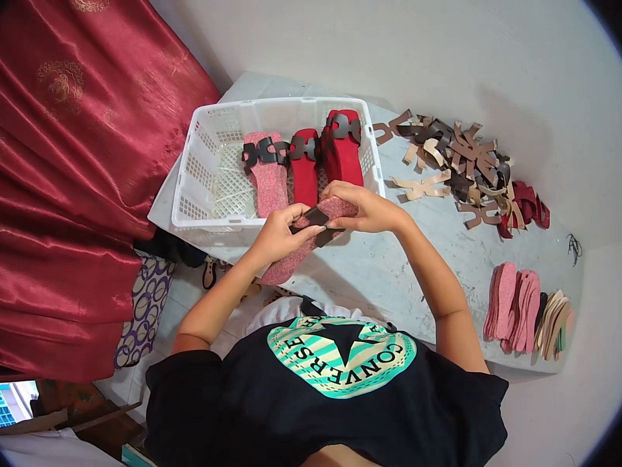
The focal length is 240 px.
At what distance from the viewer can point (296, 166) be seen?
2.040 ft

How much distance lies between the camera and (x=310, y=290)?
59.9cm

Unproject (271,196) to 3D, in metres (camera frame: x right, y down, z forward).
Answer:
(-0.104, -0.096, 0.616)

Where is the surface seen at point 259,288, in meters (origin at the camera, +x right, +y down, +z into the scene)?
(-0.290, 0.310, 1.303)

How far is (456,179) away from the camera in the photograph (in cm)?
65.5

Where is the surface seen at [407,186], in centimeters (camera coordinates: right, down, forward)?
(29.2, -14.0, 67.1)

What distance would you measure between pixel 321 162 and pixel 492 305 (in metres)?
0.708

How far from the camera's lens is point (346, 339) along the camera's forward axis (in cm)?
28.1

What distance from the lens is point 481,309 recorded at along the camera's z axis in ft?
1.943

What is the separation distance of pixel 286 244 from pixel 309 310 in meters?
0.154

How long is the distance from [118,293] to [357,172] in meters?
0.893

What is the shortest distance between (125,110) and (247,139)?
0.439 m

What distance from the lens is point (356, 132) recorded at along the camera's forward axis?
0.555 m

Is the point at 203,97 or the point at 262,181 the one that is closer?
the point at 262,181

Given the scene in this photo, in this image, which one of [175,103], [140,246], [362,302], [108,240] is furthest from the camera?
[140,246]

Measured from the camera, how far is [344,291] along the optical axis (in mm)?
599

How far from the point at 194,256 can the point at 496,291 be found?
1472 millimetres

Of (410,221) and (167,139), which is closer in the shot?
(410,221)

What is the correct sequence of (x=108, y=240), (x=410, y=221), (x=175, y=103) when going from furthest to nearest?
1. (x=108, y=240)
2. (x=175, y=103)
3. (x=410, y=221)

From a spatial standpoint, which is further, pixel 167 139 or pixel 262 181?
pixel 167 139

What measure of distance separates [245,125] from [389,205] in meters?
0.504

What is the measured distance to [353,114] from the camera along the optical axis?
1.820ft

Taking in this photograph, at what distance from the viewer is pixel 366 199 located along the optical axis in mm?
325
